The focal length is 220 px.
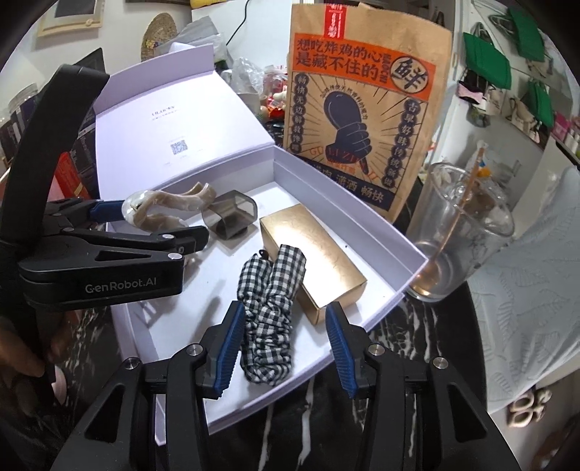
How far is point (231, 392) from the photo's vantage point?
0.456 ft

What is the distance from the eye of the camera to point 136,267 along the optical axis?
3.42 inches

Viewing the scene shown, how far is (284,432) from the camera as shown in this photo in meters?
0.123

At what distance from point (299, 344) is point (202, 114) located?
0.975 ft

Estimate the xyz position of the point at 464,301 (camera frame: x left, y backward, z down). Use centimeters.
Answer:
(-19.7, -18.1, 6.0)

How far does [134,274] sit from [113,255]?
0.015 meters

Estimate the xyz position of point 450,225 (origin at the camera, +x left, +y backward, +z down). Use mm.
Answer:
(-113, -123, -15)

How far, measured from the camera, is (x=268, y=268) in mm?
164

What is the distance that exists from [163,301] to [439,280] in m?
0.252

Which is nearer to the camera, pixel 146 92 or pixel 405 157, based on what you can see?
pixel 405 157

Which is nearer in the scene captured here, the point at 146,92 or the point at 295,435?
the point at 295,435

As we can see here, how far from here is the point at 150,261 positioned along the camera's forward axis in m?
0.093

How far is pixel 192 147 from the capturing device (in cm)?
23.1

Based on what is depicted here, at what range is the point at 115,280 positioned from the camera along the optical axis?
0.261 feet

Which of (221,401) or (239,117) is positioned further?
(239,117)

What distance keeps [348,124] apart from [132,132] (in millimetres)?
273

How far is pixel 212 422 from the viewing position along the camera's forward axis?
8.7cm

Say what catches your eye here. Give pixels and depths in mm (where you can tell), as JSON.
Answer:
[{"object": "checked scrunchie", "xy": [272, 311], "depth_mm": 128}, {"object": "glass cup", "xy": [460, 236]}, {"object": "smoky plastic holder", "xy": [232, 215], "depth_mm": 209}, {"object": "gold box", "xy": [315, 253], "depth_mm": 174}, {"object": "brown paper bag", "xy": [366, 108], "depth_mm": 172}, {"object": "open white box", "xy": [409, 249], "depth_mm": 160}]
